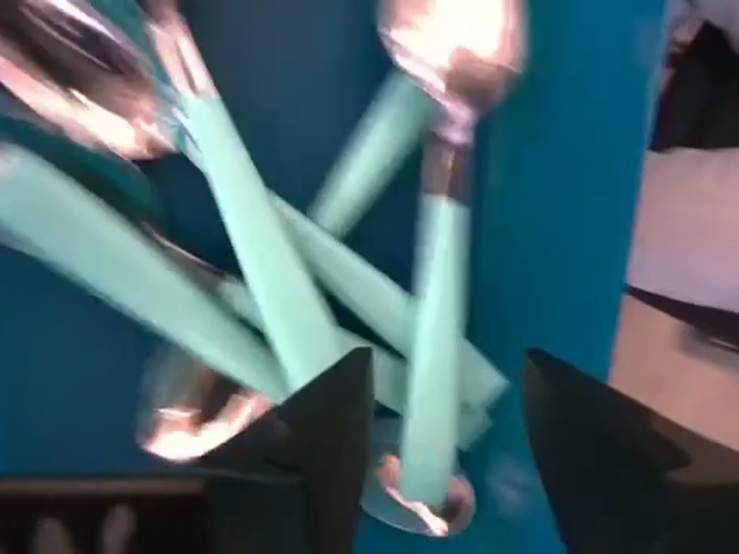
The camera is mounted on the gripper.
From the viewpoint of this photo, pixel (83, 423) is 163 mm away.
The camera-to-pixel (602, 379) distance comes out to 132 mm.
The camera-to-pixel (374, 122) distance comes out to 161 mm.
